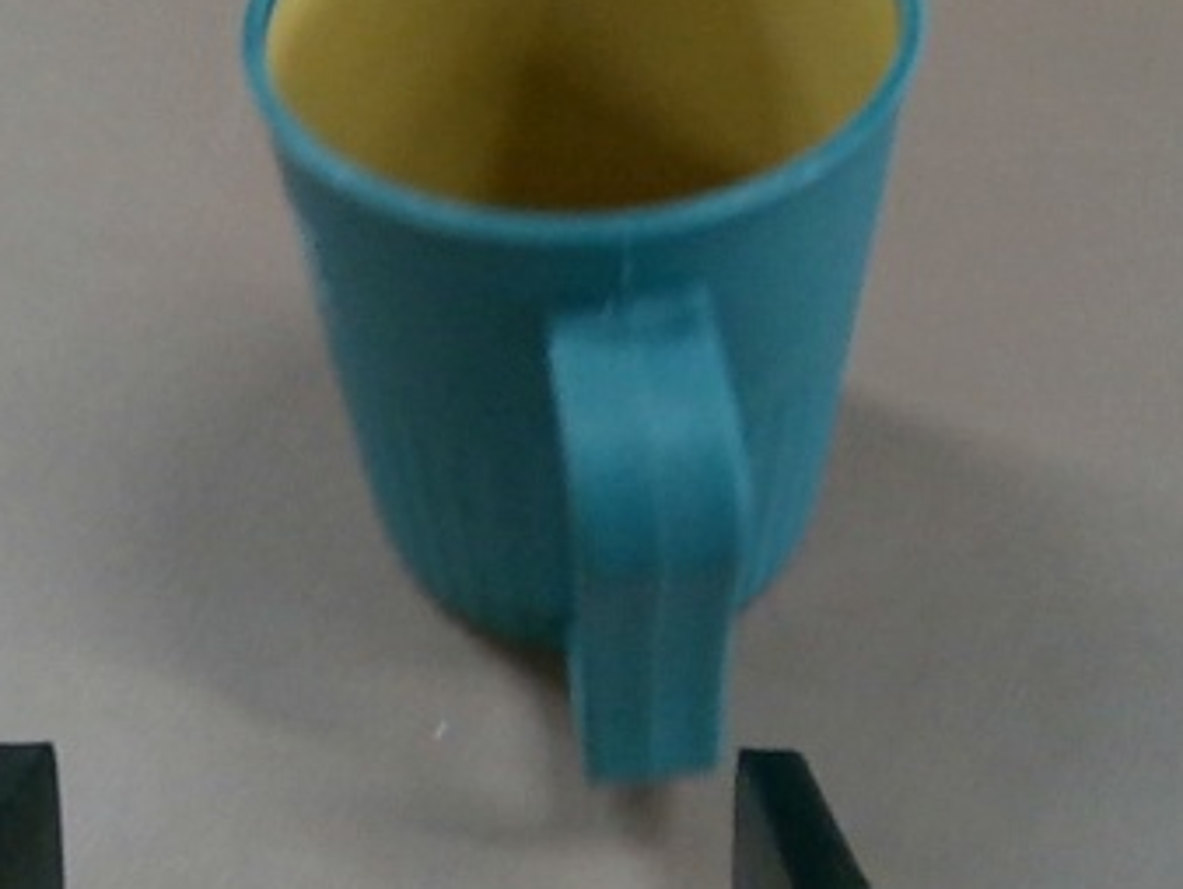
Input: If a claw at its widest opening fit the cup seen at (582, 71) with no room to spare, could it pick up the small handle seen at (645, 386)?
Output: yes
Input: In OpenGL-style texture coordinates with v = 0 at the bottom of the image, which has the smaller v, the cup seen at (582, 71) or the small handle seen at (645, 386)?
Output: the small handle
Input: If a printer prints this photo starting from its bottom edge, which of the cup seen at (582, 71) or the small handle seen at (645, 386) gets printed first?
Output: the small handle
